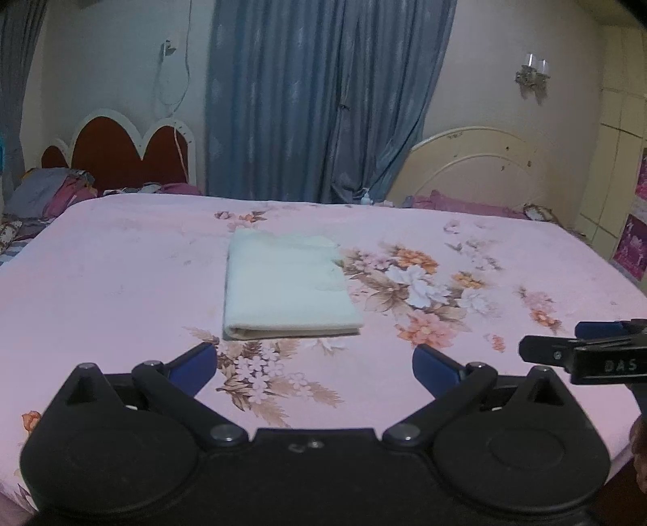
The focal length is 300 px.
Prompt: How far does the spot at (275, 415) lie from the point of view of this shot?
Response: 0.29 meters

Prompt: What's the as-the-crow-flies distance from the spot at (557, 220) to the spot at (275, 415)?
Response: 2.67 meters

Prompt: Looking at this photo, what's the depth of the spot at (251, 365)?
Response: 0.34 meters

